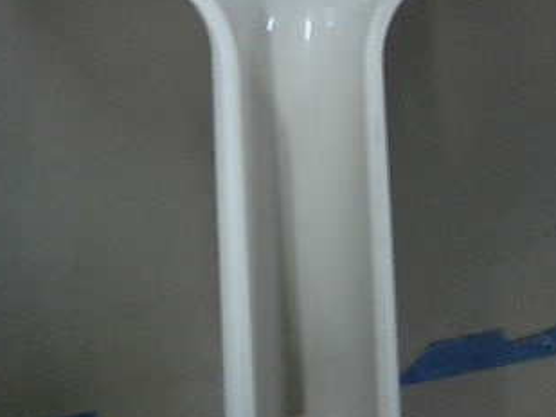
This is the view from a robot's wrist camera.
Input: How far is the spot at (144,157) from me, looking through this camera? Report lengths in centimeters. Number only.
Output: 21.3
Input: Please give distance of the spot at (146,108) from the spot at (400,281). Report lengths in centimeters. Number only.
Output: 8.0
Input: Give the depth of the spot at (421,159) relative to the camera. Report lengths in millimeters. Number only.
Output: 220
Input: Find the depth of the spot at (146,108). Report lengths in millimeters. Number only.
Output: 212
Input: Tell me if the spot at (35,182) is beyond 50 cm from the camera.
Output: Nope
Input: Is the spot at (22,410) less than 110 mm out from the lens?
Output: Nope
